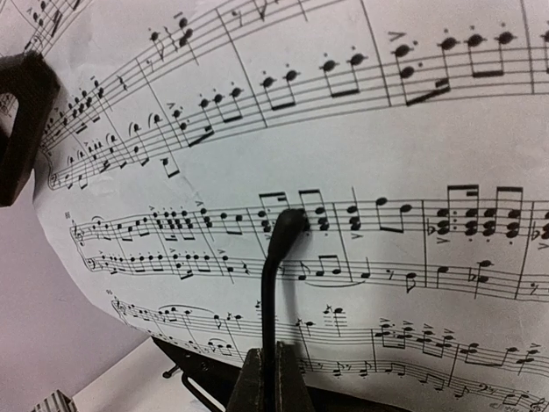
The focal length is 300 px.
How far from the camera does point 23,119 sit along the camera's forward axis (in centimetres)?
6.8

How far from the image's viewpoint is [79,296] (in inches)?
21.32

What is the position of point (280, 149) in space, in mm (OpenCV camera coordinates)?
(1, -12, 62)

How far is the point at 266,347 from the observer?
85 millimetres

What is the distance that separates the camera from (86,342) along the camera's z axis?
565 mm

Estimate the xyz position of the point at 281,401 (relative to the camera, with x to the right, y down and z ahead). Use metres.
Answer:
(0.002, 0.048, 0.063)

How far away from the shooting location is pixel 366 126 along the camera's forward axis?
5.3 centimetres

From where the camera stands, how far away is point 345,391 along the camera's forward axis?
9.3cm

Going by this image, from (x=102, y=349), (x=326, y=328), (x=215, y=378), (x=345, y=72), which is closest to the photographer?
(x=345, y=72)

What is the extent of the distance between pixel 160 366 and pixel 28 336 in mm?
316

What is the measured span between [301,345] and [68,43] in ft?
0.374

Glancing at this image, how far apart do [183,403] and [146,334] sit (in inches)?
9.48

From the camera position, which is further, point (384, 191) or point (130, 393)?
point (130, 393)

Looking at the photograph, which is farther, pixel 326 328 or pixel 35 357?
pixel 35 357

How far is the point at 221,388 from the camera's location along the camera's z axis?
0.383ft

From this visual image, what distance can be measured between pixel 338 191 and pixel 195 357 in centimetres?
11.6

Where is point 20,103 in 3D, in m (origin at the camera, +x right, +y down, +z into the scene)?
(-0.075, -0.030, 0.063)

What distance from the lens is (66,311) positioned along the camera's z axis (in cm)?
52.1

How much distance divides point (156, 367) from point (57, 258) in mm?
332

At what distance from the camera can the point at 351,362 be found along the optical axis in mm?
84

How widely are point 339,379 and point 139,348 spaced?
73.4cm

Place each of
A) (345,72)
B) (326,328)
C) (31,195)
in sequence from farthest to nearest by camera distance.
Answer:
(31,195), (326,328), (345,72)

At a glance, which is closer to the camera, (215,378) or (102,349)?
(215,378)
